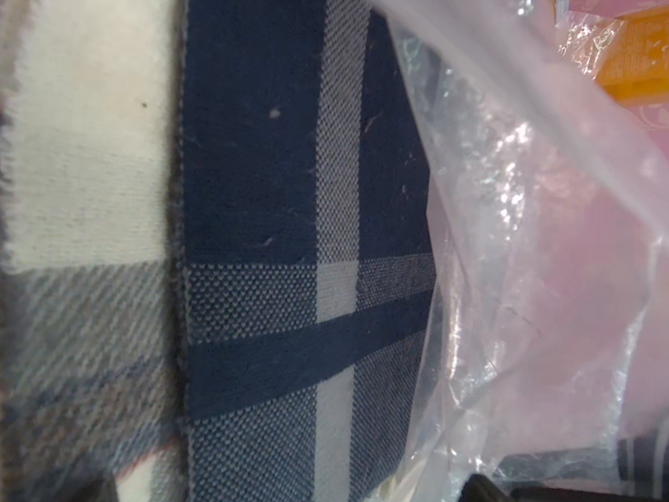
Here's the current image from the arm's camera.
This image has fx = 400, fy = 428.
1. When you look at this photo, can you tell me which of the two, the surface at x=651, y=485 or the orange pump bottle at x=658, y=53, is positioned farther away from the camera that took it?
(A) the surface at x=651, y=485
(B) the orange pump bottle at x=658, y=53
B
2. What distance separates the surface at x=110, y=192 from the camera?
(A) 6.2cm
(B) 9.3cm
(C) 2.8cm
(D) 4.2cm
B
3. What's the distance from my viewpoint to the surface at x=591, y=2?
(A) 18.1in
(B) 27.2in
B
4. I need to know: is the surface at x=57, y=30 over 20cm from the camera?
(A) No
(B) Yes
A
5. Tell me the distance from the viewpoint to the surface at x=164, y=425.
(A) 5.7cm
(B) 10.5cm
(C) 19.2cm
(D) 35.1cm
B
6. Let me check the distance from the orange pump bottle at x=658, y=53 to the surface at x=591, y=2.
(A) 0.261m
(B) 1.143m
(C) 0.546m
A
